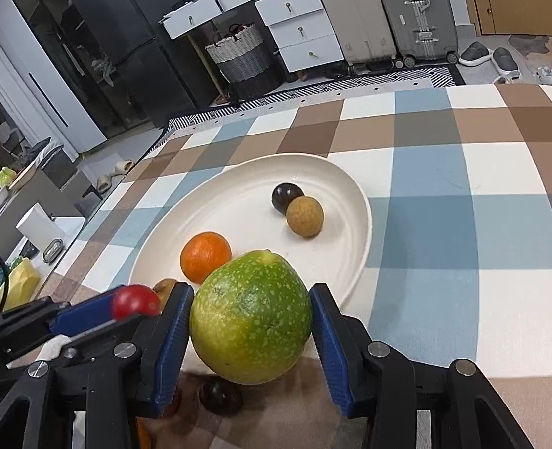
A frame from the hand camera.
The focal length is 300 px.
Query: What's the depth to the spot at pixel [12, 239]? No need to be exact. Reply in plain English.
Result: I'd say 895 millimetres.
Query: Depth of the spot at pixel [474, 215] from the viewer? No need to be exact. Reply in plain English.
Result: Roughly 176 millimetres from the viewpoint.
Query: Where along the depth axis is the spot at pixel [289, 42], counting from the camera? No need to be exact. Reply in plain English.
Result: Somewhere near 1508 millimetres.
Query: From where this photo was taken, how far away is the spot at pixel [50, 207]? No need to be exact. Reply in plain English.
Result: It's 1081 millimetres away.
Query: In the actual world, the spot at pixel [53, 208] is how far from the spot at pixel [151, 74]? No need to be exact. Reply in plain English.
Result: My estimate is 1231 millimetres.
